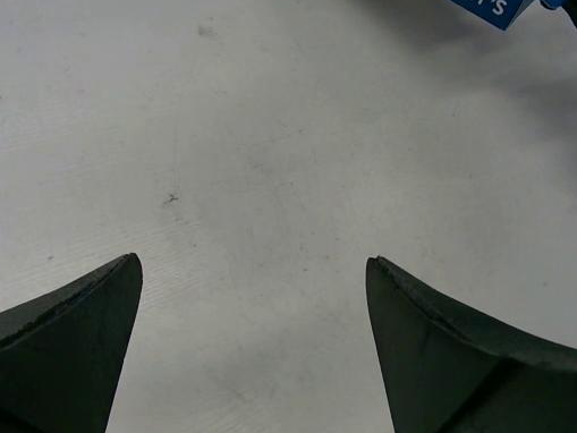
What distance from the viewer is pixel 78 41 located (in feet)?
1.277

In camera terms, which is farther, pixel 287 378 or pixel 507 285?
pixel 507 285

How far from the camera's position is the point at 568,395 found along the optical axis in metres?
0.052

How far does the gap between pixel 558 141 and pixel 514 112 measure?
0.201 ft

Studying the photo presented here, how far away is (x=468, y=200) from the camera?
458mm

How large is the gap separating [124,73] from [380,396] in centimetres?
36.5

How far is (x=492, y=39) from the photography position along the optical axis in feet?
1.703

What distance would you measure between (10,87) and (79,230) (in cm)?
13.8

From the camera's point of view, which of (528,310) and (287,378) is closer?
(287,378)

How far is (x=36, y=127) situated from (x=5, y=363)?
350mm

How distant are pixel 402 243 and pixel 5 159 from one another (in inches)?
13.98

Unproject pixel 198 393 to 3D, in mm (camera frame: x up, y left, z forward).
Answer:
(-140, 71, 350)

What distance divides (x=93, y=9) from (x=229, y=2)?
0.129 m

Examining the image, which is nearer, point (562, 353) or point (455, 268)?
point (562, 353)

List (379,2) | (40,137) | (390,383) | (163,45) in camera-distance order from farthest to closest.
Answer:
(379,2)
(163,45)
(40,137)
(390,383)

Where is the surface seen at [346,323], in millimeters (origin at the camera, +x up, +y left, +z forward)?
(-94, -50, 395)

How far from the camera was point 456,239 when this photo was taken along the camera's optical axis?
44.4cm

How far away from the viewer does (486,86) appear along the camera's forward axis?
1.642 ft

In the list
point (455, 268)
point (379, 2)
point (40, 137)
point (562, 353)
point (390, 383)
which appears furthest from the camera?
point (379, 2)

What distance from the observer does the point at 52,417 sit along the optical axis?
87 millimetres

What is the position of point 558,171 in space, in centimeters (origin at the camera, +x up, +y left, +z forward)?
(4.9, -29.7, 49.8)

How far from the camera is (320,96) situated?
44.1cm

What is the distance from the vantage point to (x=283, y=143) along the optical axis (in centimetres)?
41.9
